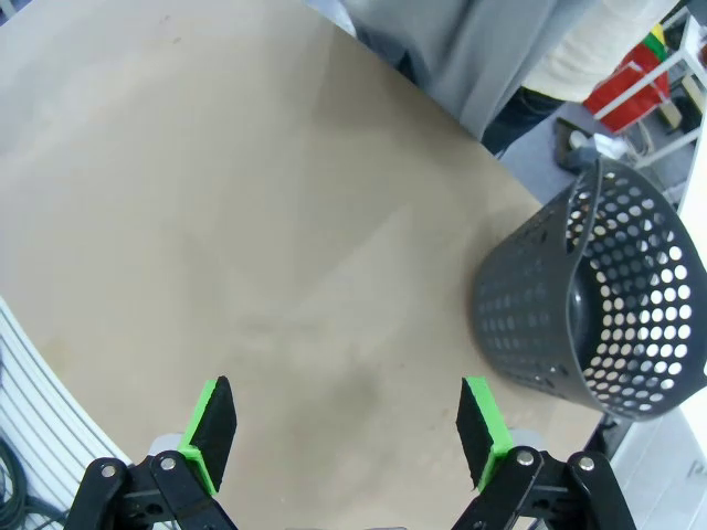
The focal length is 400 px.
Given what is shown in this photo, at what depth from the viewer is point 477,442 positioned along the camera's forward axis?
0.362ft

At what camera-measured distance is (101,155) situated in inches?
16.41

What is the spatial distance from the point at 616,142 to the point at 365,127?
1.68 m

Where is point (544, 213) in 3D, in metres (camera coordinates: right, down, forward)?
(0.180, -0.060, 0.346)

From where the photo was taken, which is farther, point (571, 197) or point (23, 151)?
point (23, 151)

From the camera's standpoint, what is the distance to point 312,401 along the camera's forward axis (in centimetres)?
42.5

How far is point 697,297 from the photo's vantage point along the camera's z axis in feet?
1.09

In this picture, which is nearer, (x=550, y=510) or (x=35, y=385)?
(x=550, y=510)

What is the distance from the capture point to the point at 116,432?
1.222 ft

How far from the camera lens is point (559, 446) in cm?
47.5

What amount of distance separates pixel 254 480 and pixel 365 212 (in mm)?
336

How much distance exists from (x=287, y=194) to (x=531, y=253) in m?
0.28

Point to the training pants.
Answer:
(442, 45)

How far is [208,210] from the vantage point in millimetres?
435

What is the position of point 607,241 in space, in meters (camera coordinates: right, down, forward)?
(0.325, -0.046, 0.442)

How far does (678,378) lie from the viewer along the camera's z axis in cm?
33.6

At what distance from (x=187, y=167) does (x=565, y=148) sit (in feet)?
5.94

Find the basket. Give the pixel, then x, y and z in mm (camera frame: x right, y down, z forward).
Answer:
[602,304], at (350, 38, 488)

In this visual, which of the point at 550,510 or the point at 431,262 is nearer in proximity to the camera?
the point at 550,510
